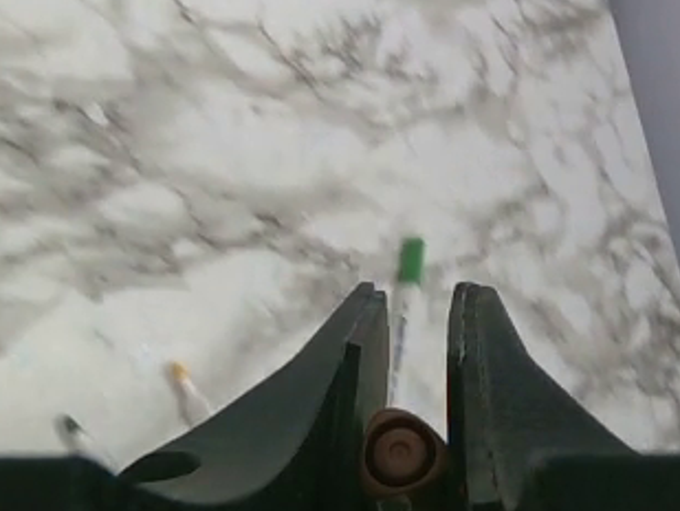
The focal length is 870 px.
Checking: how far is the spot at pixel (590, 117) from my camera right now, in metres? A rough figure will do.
about 0.70 m
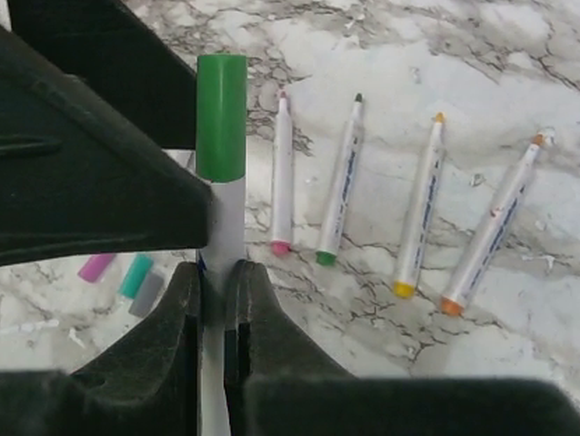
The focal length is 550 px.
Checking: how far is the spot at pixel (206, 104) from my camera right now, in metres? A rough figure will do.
about 0.13 m
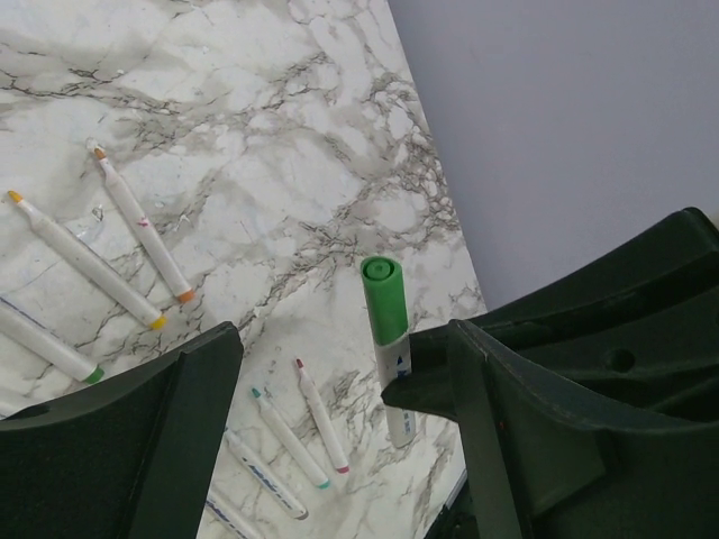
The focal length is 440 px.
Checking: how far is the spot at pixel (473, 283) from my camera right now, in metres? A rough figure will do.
about 0.65 m
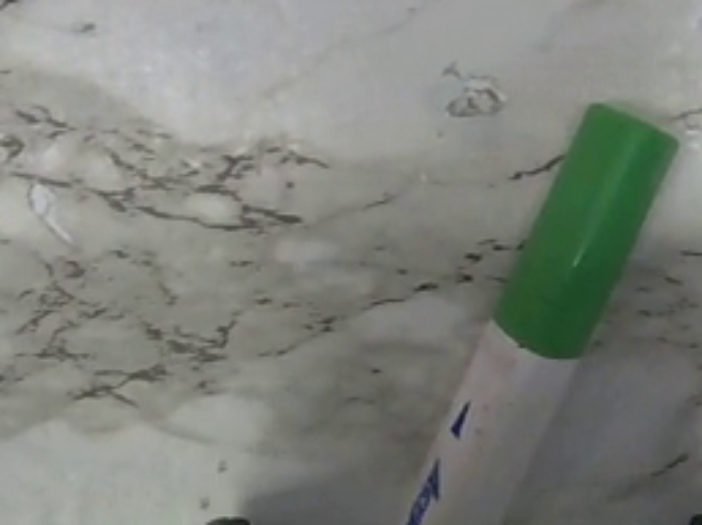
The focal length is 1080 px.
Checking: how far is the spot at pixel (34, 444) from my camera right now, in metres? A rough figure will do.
about 0.16 m
